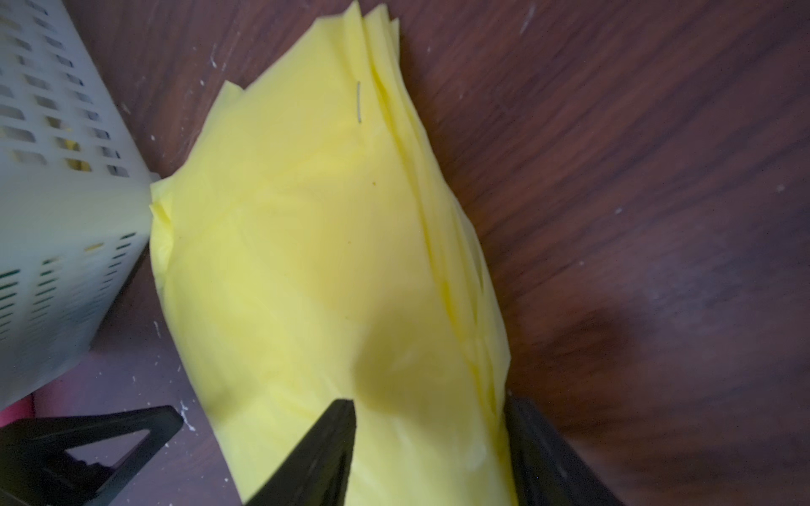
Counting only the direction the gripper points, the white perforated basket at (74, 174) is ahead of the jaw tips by 2.8 in.
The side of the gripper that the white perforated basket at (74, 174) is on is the left.
